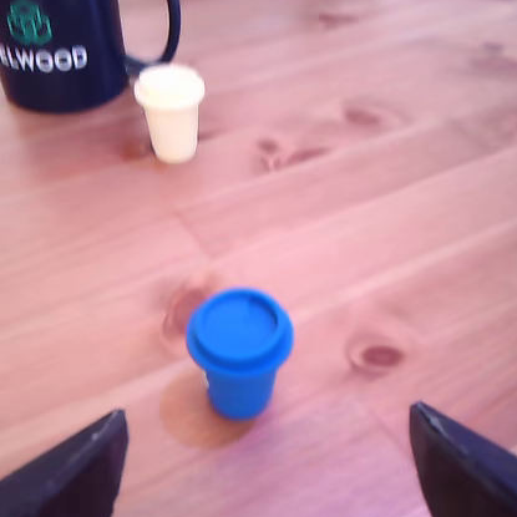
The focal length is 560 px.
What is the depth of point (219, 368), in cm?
18.2
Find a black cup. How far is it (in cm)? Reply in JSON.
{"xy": [65, 46], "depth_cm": 32.4}
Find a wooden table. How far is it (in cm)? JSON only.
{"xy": [440, 206], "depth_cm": 29.7}
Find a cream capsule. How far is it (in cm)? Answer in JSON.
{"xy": [172, 111], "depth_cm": 29.4}
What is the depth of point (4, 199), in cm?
29.8
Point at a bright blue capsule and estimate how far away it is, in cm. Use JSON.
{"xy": [241, 350], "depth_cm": 18.1}
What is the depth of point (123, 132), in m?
0.341
